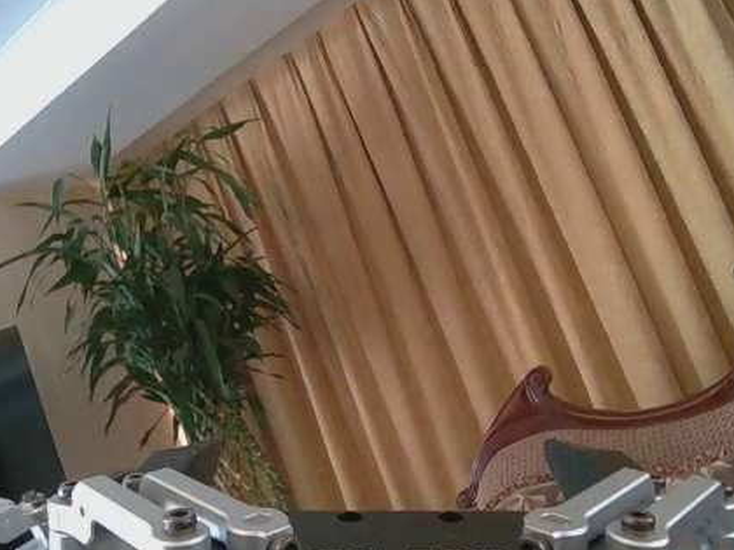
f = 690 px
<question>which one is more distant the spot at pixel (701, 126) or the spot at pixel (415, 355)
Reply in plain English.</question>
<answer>Farther: the spot at pixel (415, 355)</answer>
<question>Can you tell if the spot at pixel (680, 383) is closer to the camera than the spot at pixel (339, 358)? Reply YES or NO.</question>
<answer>YES</answer>
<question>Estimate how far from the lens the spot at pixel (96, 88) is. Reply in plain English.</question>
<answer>It's 231 cm away.</answer>
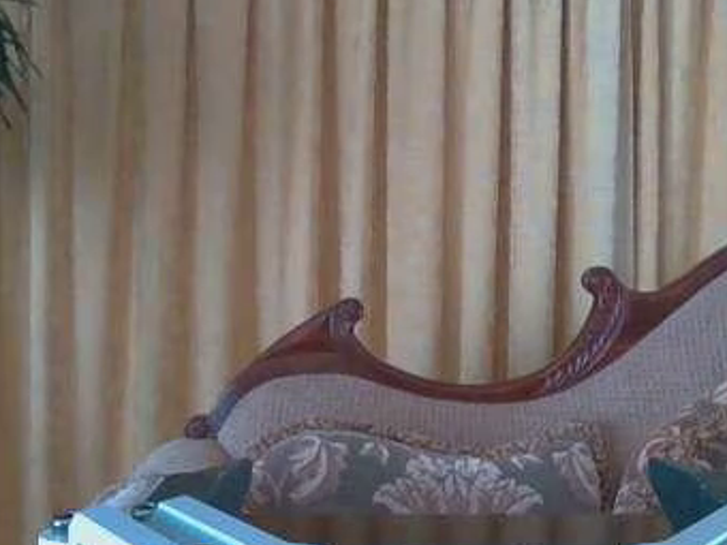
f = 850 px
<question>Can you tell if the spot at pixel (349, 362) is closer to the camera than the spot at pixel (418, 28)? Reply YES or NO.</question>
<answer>YES</answer>
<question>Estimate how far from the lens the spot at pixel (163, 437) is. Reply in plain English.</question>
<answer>It's 233 cm away.</answer>
